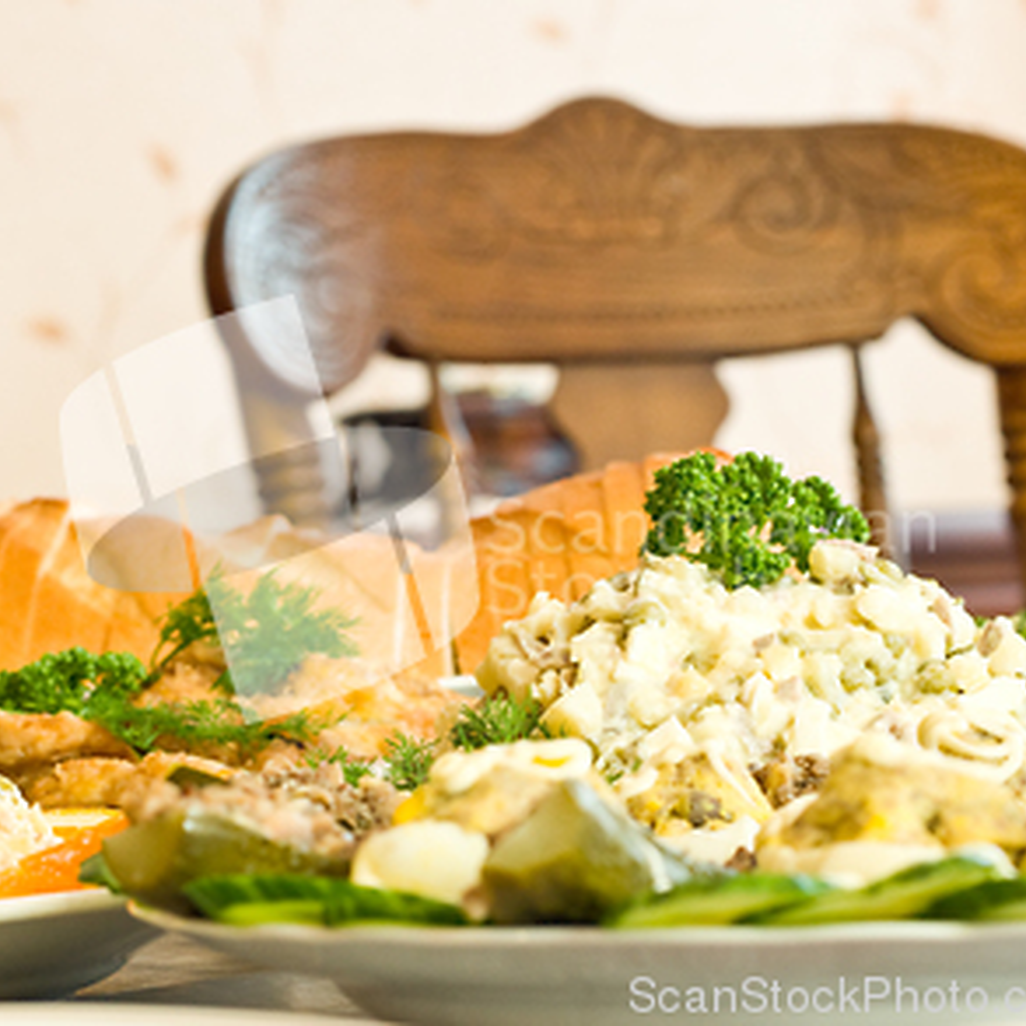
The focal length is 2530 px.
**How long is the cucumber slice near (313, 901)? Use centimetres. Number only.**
4.8

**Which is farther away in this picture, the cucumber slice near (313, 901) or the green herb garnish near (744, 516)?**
green herb garnish

